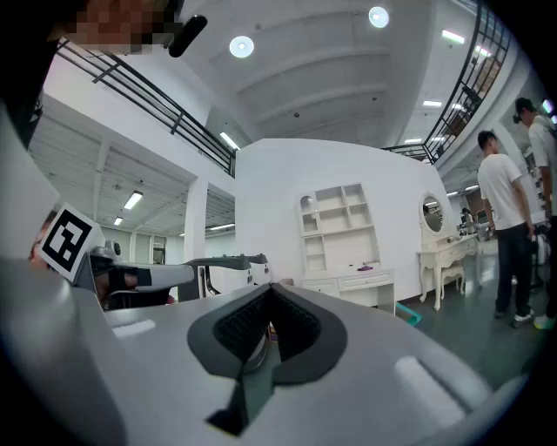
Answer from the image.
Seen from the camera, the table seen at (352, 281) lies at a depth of 114.9 cm.
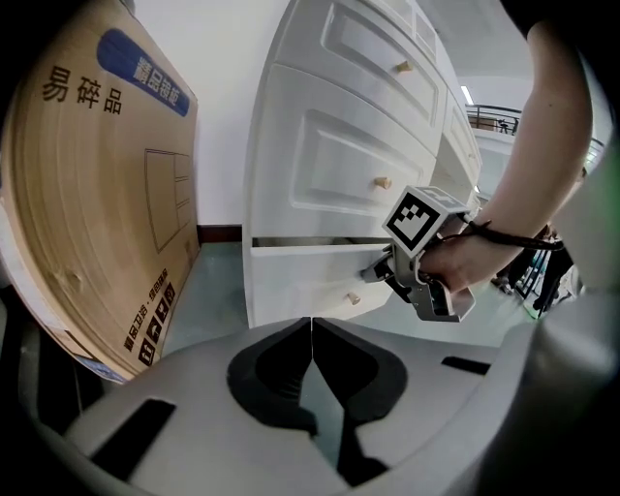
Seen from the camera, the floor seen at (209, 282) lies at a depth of 45.7 cm.
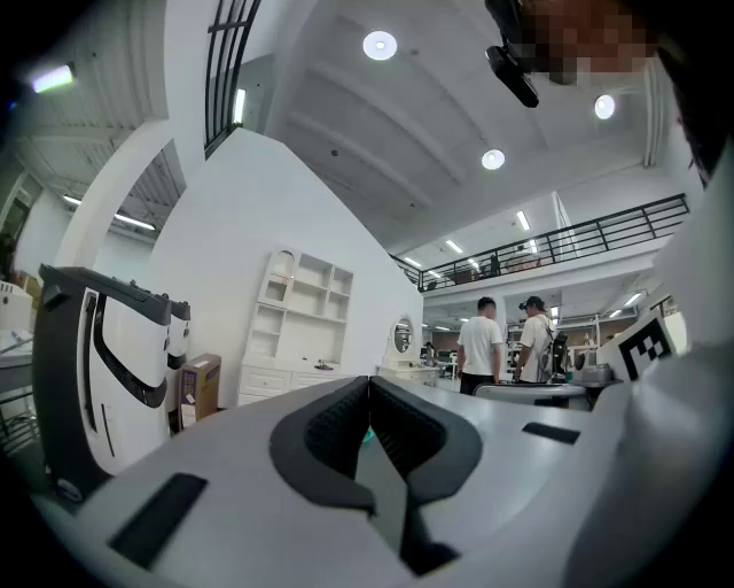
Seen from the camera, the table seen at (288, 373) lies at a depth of 120.6 cm.
